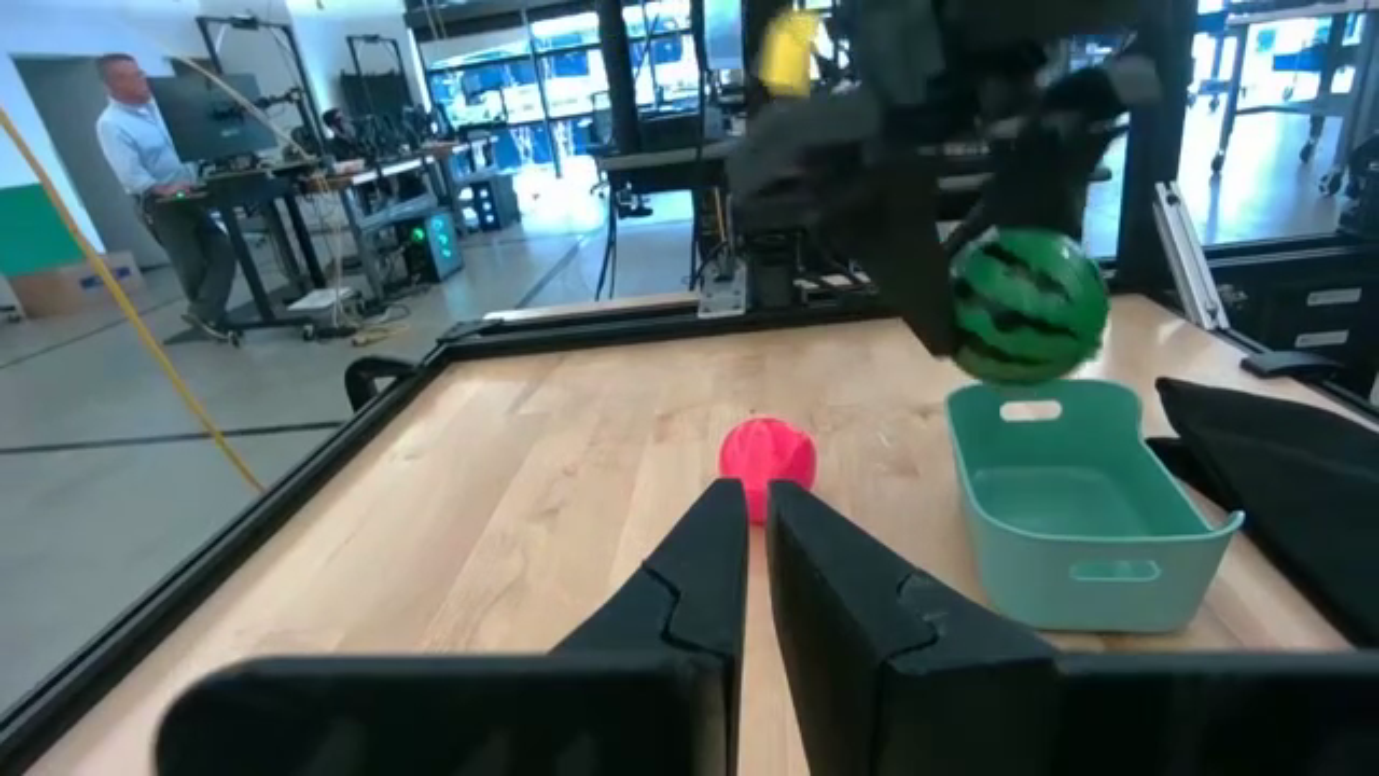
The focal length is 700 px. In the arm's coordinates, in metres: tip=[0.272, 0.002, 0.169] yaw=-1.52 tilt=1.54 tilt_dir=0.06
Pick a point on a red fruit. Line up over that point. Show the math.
Red fruit: at (768, 455)
Spot straight below the gripper: below the picture
Gap right in the picture ~ 0.014 m
Gap up in the picture ~ 0.277 m
Picture right, in the arm's axes = (cos(yaw), sin(yaw)) = (cos(-1.52), sin(-1.52)) = (0.051, -0.999)
Picture up, in the arm's axes = (-sin(yaw), cos(yaw)) = (0.999, 0.051)
Move = gap right * picture right + gap up * picture up = 0.014 * (0.051, -0.999) + 0.277 * (0.999, 0.051) = (0.277, 0.000) m
Target = tip + move = (0.272, 0.002) + (0.277, 0.000) = (0.549, 0.002) m
Distance to move = sqrt(0.277**2 + 0.000**2) = 0.277 m
Lined up already (within 0.02 m)? 0.277 >= 0.02, so no
